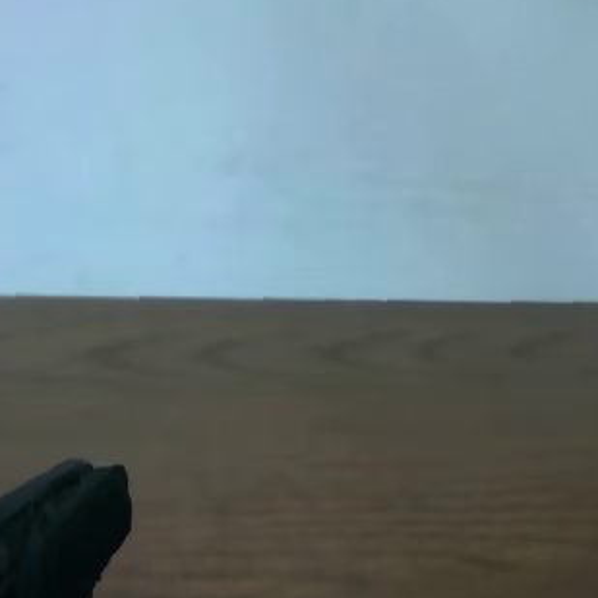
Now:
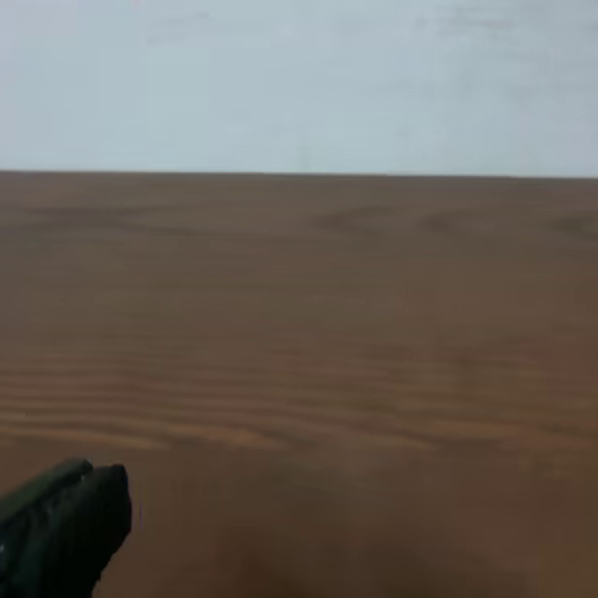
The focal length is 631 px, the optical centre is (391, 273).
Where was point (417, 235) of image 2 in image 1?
[190, 367]
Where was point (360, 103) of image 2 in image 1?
[138, 229]
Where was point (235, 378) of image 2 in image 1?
out of view
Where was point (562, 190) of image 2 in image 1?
[333, 313]
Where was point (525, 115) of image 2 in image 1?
[300, 244]
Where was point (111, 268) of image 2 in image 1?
out of view
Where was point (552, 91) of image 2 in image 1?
[324, 225]
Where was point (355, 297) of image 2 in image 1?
[120, 443]
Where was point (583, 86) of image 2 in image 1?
[351, 221]
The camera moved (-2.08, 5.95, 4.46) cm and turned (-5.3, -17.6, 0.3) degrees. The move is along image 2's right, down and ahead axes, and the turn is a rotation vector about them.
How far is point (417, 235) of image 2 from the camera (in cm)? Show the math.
In image 1: (190, 367)
Lens distortion: small
Corrected for the turn = (190, 367) rotated by (5.3, 17.6, -0.3) degrees = (392, 305)
Parallax in y = 305 − 235 = 70 px
Pixels from centre = 305 − 273 = 32 px
Depth = (focal length × move down − pixels from centre × move ahead) ÷ parallax = (631 × 5.95 − 32 × 4.46) ÷ 70 = (3754.45 − 142.72) ÷ 70 = 3611.73 ÷ 70 = 51.6 cm
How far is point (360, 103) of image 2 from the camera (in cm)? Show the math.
In image 1: (138, 229)
Lens distortion: small
Corrected for the turn = (138, 229) rotated by (5.3, 17.6, -0.3) degrees = (342, 175)
Parallax in y = 175 − 103 = 72 px
Pixels from centre = 175 − 273 = -98 px
Depth = (focal length × move down − pixels from centre × move ahead) ÷ parallax = (631 × 5.95 − (-98) × 4.46) ÷ 72 = (3754.45 − (-437.08)) ÷ 72 = 4191.53 ÷ 72 = 58.2 cm
